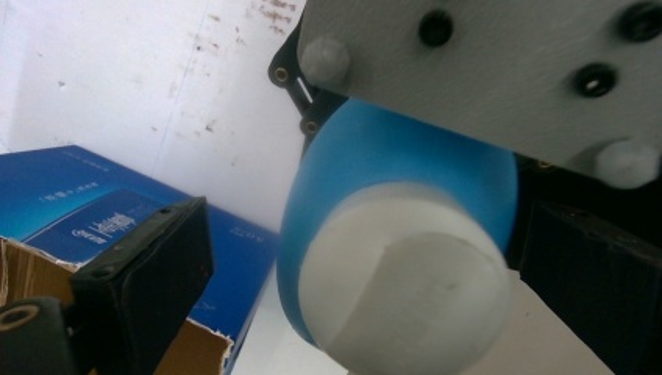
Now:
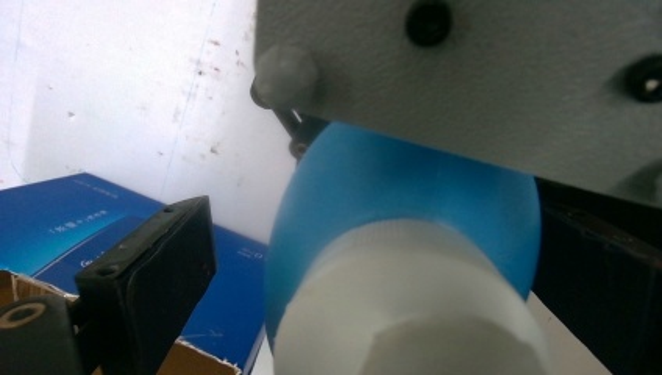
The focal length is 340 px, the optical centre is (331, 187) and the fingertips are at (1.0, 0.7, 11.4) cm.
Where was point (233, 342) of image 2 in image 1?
[226, 316]
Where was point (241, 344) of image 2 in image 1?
[233, 319]
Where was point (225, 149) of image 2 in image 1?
[221, 127]
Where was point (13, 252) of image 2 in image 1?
[3, 217]
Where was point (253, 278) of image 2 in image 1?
[246, 257]
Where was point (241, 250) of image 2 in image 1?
[233, 229]
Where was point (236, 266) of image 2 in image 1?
[229, 244]
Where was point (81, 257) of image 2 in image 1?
[73, 225]
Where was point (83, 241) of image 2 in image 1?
[74, 211]
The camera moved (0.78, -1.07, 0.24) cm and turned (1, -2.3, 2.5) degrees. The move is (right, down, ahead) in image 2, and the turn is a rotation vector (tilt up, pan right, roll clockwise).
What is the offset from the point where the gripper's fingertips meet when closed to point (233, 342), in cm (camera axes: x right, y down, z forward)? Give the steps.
Match in image 1: (226, 316)
Lens distortion: small, but the parallax is too slight for a reliable depth
Estimated depth ≈ 22.9 cm
Right of the camera = (x - centre x) * depth / focal length = (233 - 331) * 22.9 / 340 = -6.6 cm
Down from the camera = (y - centre y) * depth / focal length = (342 - 187) * 22.9 / 340 = 10.4 cm
From the fingertips = (right, down, depth) - fingertips = (-6.6, 10.4, 22.9) - (1.0, 0.7, 11.4) = (-7.6, 9.7, 11.5) cm
Between the fingers? no
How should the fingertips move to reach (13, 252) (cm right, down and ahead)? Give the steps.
Match in image 1: (3, 217)
Lens distortion: small
With the camera's turn undone = (3, 217) rotated by (-1, 2.3, -2.5) degrees = (29, 235)
Shift in y = 235 - 252 = -17 px
Pixels from centre = 235 - 187 = 48 px
Depth = (focal length * move down - pixels from centre * move ahead) / shift = (340 * (-1.07) - 48 * 0.24) / (-17) = (-363.8 - 11.52) / (-17) = -375.32 / (-17) = 22.1 cm
Right of the camera ≈ -20.9 cm
Down from the camera ≈ 4.2 cm
From the fingertips = (right, down, depth) - fingertips = (-20.9, 4.2, 22.1) - (1.0, 0.7, 11.4) = (-21.9, 3.5, 10.7) cm
Between the fingers? no
